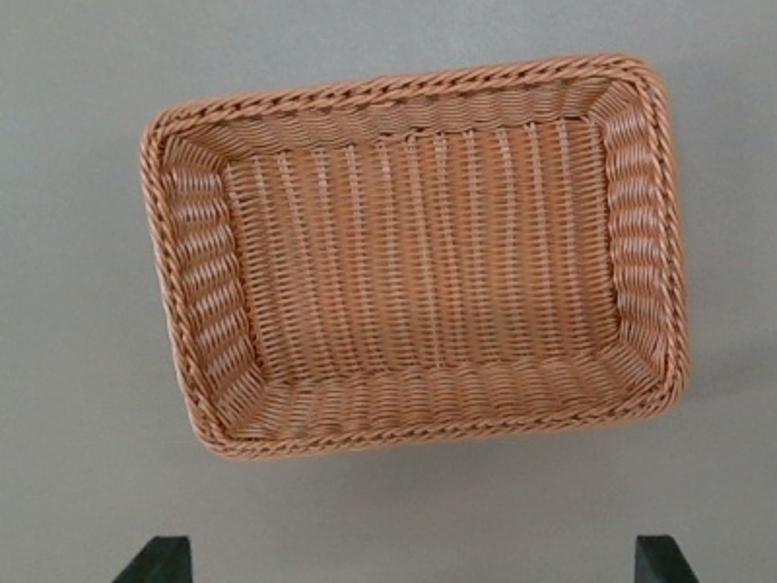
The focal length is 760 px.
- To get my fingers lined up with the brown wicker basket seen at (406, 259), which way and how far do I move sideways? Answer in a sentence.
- The off-center distance of the brown wicker basket seen at (406, 259) from the gripper centerline is 3.1 cm left.
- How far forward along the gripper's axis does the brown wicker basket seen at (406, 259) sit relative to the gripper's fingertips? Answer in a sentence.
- The brown wicker basket seen at (406, 259) lies ahead of the gripper tips, along the gripper axis, by 39.2 cm.
